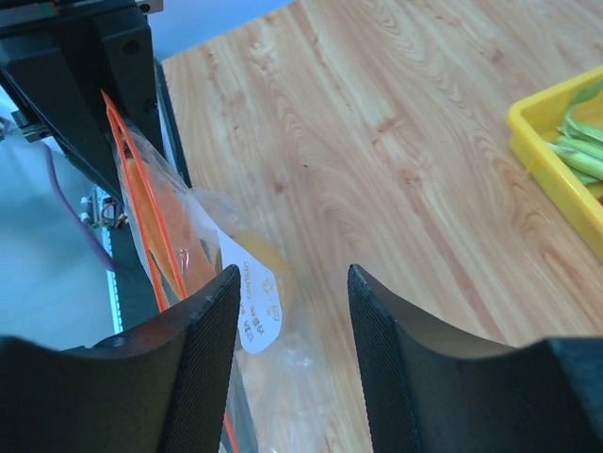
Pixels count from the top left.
Relative to the camera, the surface at x=210, y=301 sits at a depth of 10.1 centimetres.
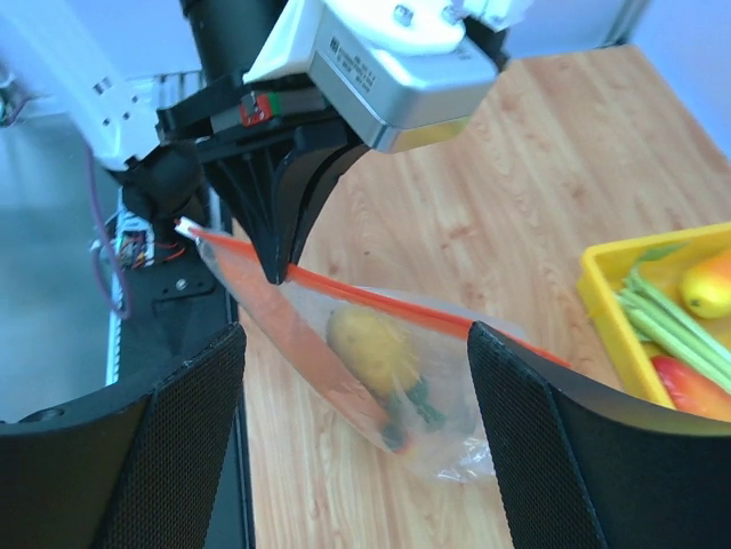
Relative to the camera, the surface at x=345, y=178 sits at a depth of 60.5 centimetres.
